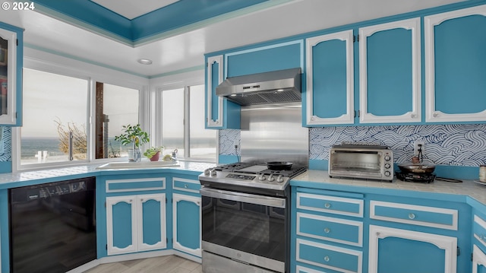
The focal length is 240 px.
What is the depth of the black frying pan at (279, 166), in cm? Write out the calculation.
Endpoints: (266, 165), (292, 165)
True size ≈ 24.6 cm
Apparent size = 292 - 266 = 26 px
Distance = focal length * true size / apparent size = 240 * 24.6 / 26 = 227.1 cm
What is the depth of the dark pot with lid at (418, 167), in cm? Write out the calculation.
Endpoints: (398, 166), (435, 167)
True size ≈ 27.8 cm
Apparent size = sqrt((435 - 398)^2 + (167 - 166)^2) = 37 px
Distance = focal length * true size / apparent size = 240 * 27.8 / 37 = 180.3 cm
